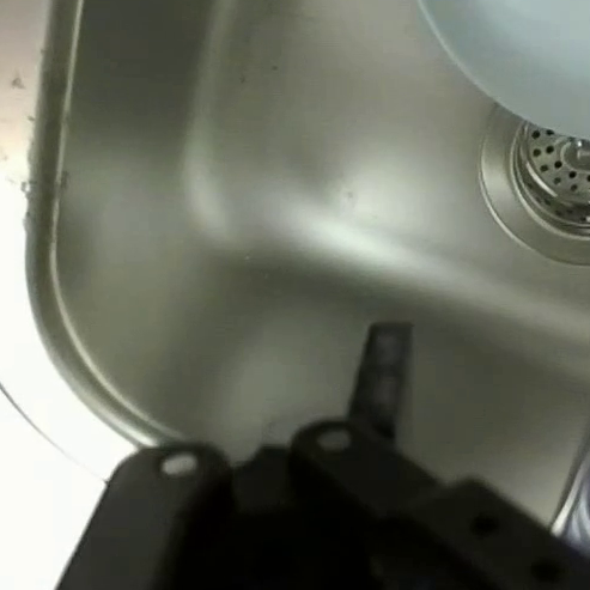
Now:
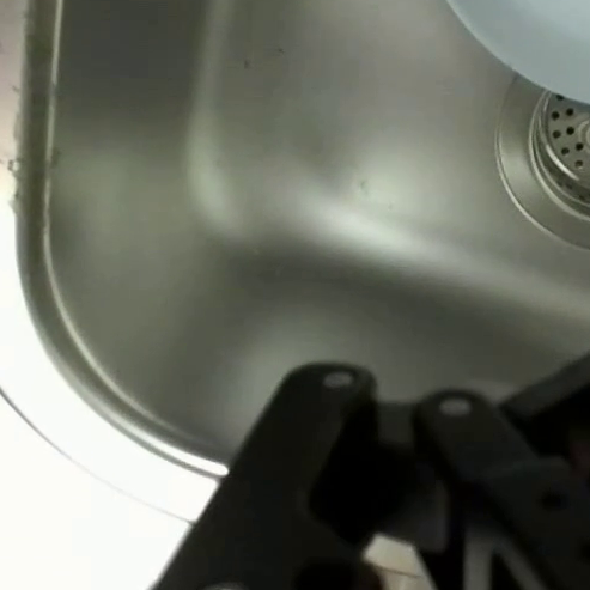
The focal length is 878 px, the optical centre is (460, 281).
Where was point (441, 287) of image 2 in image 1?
[421, 295]
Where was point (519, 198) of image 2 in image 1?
[500, 213]
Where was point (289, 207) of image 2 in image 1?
[279, 217]
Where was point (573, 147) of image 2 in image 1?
[552, 165]
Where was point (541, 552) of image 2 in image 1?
on the gripper
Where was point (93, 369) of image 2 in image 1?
[93, 373]
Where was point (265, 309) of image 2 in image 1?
[253, 314]
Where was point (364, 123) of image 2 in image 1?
[353, 139]
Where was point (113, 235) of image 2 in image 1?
[113, 246]
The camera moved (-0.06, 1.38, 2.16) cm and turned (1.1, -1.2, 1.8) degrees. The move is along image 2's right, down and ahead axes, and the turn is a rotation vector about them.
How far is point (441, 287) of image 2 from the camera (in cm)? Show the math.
Match in image 1: (421, 295)
Lens distortion: small
With the camera's turn undone = (421, 295) rotated by (-1.1, 1.2, -1.8) degrees = (440, 313)
Disparity in y = 313 − 287 = 26 px
Pixels from centre = 313 − 281 = 32 px
Depth = (focal length × move down − pixels from centre × move ahead) ÷ disparity = (878 × 1.38 − 32 × 2.16) ÷ 26 = (1211.64 − 69.12) ÷ 26 = 1142.52 ÷ 26 = 43.9 cm
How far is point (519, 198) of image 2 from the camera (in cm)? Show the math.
Match in image 1: (500, 213)
Lens distortion: small
With the camera's turn undone = (500, 213) rotated by (-1.1, 1.2, -1.8) degrees = (516, 228)
Disparity in y = 228 − 198 = 30 px
Pixels from centre = 228 − 281 = -53 px
Depth = (focal length × move down − pixels from centre × move ahead) ÷ disparity = (878 × 1.38 − (-53) × 2.16) ÷ 30 = (1211.64 − (-114.48)) ÷ 30 = 1326.12 ÷ 30 = 44.2 cm
